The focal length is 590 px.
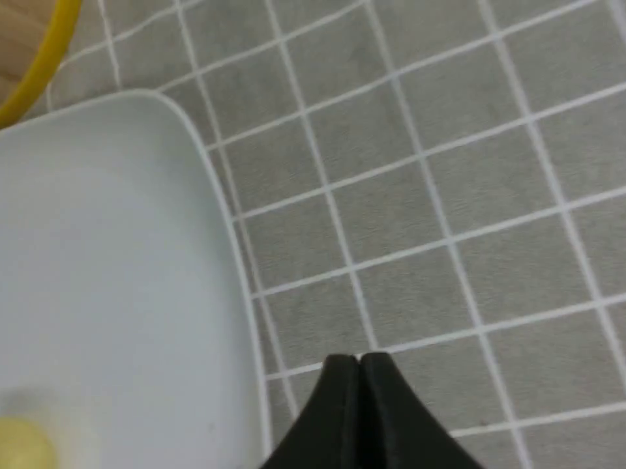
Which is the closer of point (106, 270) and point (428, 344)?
point (428, 344)

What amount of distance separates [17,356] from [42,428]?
43mm

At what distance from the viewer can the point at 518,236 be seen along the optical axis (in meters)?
0.247

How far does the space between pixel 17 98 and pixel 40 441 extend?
0.625ft

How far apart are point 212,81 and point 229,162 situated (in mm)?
44

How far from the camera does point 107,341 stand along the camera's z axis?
1.048 ft

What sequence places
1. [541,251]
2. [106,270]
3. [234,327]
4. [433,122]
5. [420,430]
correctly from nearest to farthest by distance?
[420,430] < [541,251] < [433,122] < [234,327] < [106,270]

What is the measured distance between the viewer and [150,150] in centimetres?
30.9

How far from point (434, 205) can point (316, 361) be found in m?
0.091

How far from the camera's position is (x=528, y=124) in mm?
249

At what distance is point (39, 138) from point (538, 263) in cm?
26.7

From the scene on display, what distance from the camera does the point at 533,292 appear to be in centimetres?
24.3

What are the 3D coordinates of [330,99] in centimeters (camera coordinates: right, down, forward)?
(0.8, -6.4, 28.4)

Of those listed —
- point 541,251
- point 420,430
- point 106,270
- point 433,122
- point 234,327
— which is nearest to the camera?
point 420,430

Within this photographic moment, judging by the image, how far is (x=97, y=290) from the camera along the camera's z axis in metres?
0.323

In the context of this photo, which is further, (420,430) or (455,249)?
(455,249)

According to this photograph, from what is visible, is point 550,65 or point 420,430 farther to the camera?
point 550,65

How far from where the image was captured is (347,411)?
0.090 meters

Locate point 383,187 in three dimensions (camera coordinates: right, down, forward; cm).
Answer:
(3.2, -2.2, 27.1)

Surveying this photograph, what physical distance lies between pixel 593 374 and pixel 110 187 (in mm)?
252

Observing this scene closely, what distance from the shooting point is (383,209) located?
270 millimetres

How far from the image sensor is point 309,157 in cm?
28.6

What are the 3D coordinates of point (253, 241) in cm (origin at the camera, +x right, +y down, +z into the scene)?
(-3.0, 0.3, 29.4)
